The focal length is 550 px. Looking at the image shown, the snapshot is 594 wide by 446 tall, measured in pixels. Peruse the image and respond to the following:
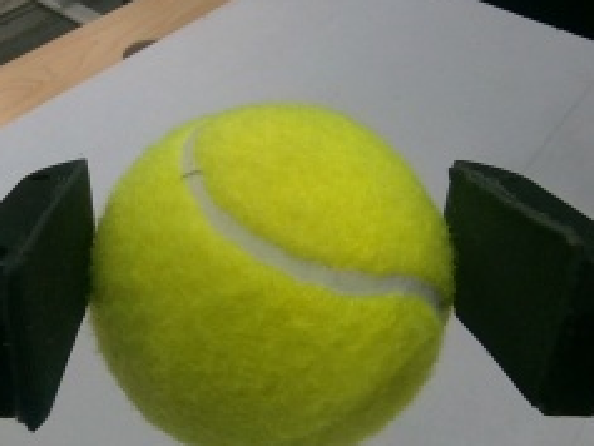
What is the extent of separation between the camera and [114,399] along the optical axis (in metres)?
0.247

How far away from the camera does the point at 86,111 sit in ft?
1.281

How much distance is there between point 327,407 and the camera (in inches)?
2.88

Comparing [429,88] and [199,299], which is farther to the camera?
[429,88]

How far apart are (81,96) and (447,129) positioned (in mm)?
274

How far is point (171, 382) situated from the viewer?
0.242 feet

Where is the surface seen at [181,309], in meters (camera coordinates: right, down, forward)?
(-0.015, 0.011, 0.069)

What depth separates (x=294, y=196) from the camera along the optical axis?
6.9 cm

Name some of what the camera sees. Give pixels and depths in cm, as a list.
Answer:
- ball [271, 284]: 6.6 cm
- white tabletop [404, 58]: 47.6 cm

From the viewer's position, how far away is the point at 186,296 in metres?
0.068

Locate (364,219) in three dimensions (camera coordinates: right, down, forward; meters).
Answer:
(0.008, 0.000, 0.071)

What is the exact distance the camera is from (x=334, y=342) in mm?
69

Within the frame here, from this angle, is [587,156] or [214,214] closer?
[214,214]

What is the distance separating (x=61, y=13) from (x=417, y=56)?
1.677m

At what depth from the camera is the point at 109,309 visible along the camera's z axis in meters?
0.080

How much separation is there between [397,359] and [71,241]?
55 millimetres

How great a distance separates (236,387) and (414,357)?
2.6 centimetres
